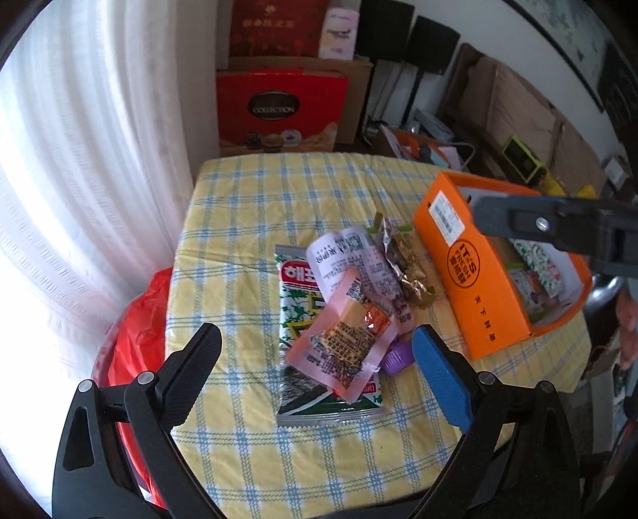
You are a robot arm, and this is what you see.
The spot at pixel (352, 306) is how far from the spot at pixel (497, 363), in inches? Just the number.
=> 6.6
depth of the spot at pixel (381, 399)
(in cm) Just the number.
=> 14.6
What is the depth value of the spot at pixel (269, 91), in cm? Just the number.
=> 41.9
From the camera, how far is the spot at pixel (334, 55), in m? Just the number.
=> 0.467
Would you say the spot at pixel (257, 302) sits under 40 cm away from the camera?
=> yep
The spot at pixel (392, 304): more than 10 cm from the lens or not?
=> yep
